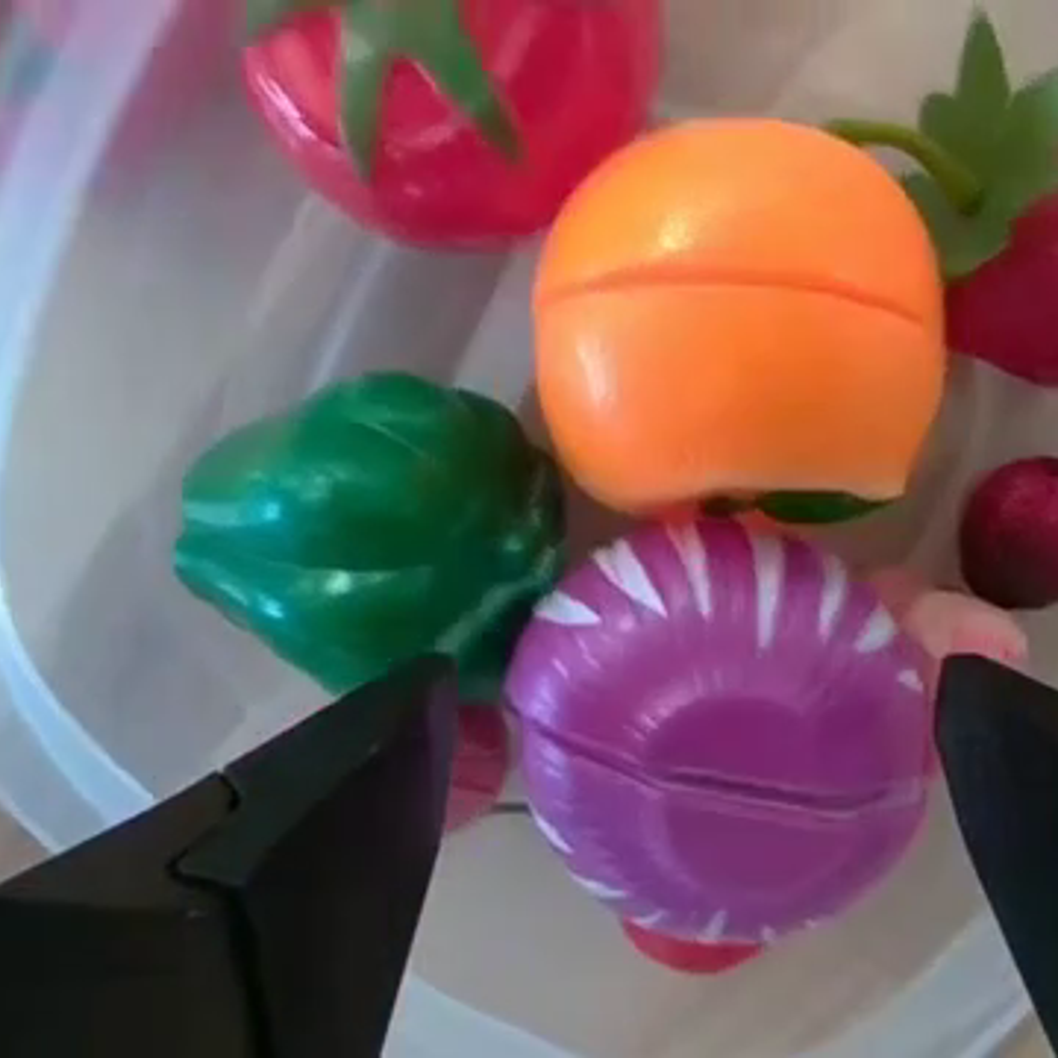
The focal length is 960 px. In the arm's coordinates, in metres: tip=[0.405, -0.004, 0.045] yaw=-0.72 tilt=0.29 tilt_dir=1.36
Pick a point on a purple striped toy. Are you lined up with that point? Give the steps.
Purple striped toy: at (709, 721)
Going straight down, the gripper lands at: (718, 706)
Gap right in the picture ≈ 0.000 m
Gap up in the picture ≈ 0.000 m
Picture right, in the arm's axes = (cos(yaw), sin(yaw)) = (cos(-0.72), sin(-0.72)) = (0.752, -0.659)
Picture up, in the arm's axes = (-sin(yaw), cos(yaw)) = (0.659, 0.752)
Move = gap right · picture right + gap up · picture up = 0.000 · (0.752, -0.659) + 0.000 · (0.659, 0.752) = (0.000, 0.000) m
Goal = tip + move = (0.405, -0.004) + (0.000, 0.000) = (0.405, -0.004) m
Length of the move = √(0.000² + 0.000²) = 0.000 m
Lined up (within 0.02 m)? 0.000 < 0.02, so yes
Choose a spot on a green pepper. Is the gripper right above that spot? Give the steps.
Green pepper: at (365, 530)
Going straight down, the gripper lands at: (718, 706)
Gap right in the picture ≈ -0.043 m
Gap up in the picture ≈ 0.019 m
Picture right, in the arm's axes = (cos(yaw), sin(yaw)) = (cos(-0.72), sin(-0.72)) = (0.752, -0.659)
Picture up, in the arm's axes = (-sin(yaw), cos(yaw)) = (0.659, 0.752)
Move = gap right · picture right + gap up · picture up = -0.043 · (0.752, -0.659) + 0.019 · (0.659, 0.752) = (-0.020, 0.043) m
Goal = tip + move = (0.405, -0.004) + (-0.020, 0.043) = (0.385, 0.039) m
Length of the move = √((-0.020)² + 0.043²) = 0.047 m
Lined up (within 0.02 m)? 0.047 ≥ 0.02, so no
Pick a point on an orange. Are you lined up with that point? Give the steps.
Orange: at (745, 318)
Going straight down, the gripper lands at: (718, 706)
Gap right in the picture ≈ 0.003 m
Gap up in the picture ≈ 0.044 m
Picture right, in the arm's axes = (cos(yaw), sin(yaw)) = (cos(-0.72), sin(-0.72)) = (0.752, -0.659)
Picture up, in the arm's axes = (-sin(yaw), cos(yaw)) = (0.659, 0.752)
Move = gap right · picture right + gap up · picture up = 0.003 · (0.752, -0.659) + 0.044 · (0.659, 0.752) = (0.031, 0.031) m
Goal = tip + move = (0.405, -0.004) + (0.031, 0.031) = (0.436, 0.027) m
Length of the move = √(0.031² + 0.031²) = 0.044 m
Lined up (within 0.02 m)? 0.044 ≥ 0.02, so no
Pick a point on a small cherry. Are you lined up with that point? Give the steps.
Small cherry: at (1035, 530)
Going straight down, the gripper lands at: (718, 706)
Gap right in the picture ≈ 0.045 m
Gap up in the picture ≈ 0.017 m
Picture right, in the arm's axes = (cos(yaw), sin(yaw)) = (cos(-0.72), sin(-0.72)) = (0.752, -0.659)
Picture up, in the arm's axes = (-sin(yaw), cos(yaw)) = (0.659, 0.752)
Move = gap right · picture right + gap up · picture up = 0.045 · (0.752, -0.659) + 0.017 · (0.659, 0.752) = (0.045, -0.017) m
Goal = tip + move = (0.405, -0.004) + (0.045, -0.017) = (0.450, -0.021) m
Length of the move = √(0.045² + (-0.017)²) = 0.048 m
Lined up (within 0.02 m)? 0.048 ≥ 0.02, so no
